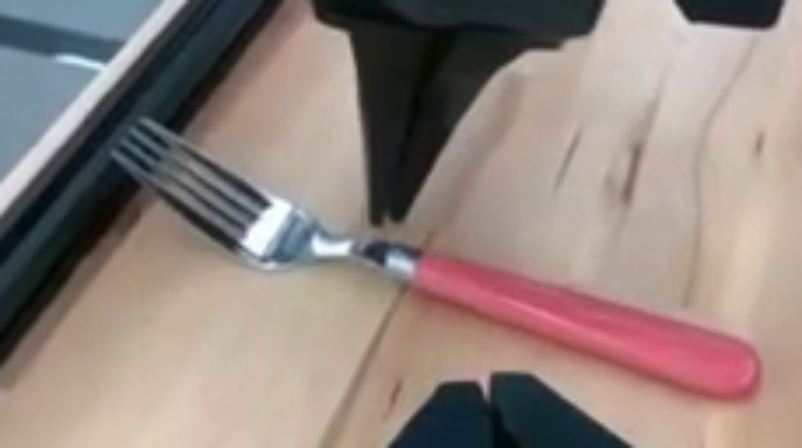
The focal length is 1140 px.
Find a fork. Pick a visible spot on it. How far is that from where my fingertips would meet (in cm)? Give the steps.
Where the fingertips would meet: pixel (481, 427), depth ≈ 11.0 cm
Fork: pixel (450, 274), depth ≈ 32.4 cm
Forward = object depth − fingertip depth = 32.4 − 11.0 = 21.4 cm
Right of the fingertips ≈ 1.1 cm
Down from the fingertips ≈ -0.6 cm
Straight-line distance = √(forward² + right² + down²) = √(21.4² + 1.1² + (-0.6)²) = 21.4 cm
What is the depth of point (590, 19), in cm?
25.2
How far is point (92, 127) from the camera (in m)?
0.370
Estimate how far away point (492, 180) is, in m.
0.362
